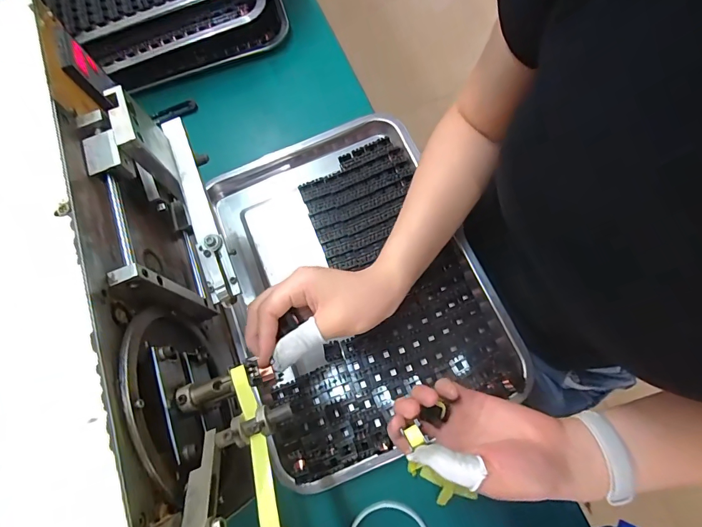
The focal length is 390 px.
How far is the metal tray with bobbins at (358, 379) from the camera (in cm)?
47.3
